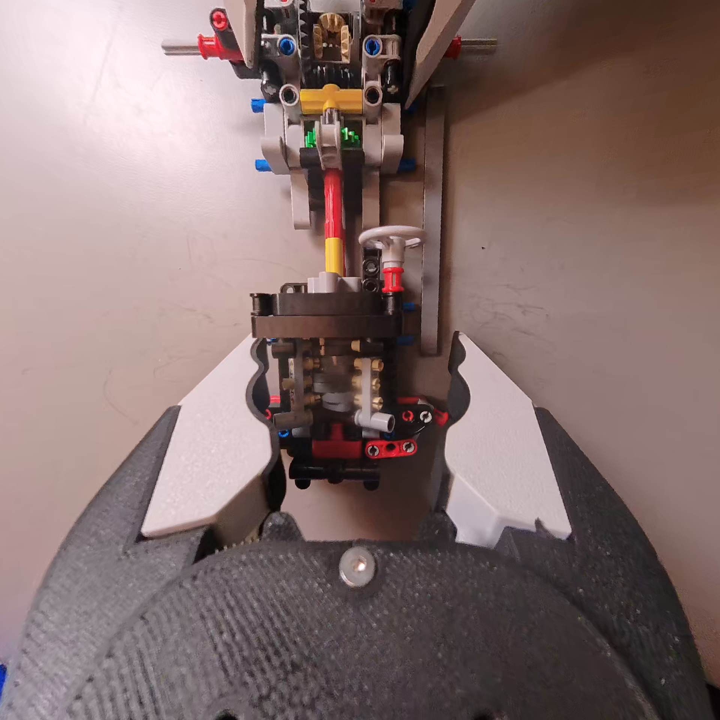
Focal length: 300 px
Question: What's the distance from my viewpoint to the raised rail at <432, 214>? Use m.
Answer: Its depth is about 0.144m.

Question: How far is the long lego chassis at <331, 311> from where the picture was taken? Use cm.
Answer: Roughly 10.7cm.

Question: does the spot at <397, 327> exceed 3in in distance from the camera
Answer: yep

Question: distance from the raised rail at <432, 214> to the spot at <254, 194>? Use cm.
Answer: The distance is about 8.9cm.

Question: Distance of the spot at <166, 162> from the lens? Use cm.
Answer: Around 15.4cm.

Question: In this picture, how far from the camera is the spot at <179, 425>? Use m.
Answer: Maybe 0.082m.

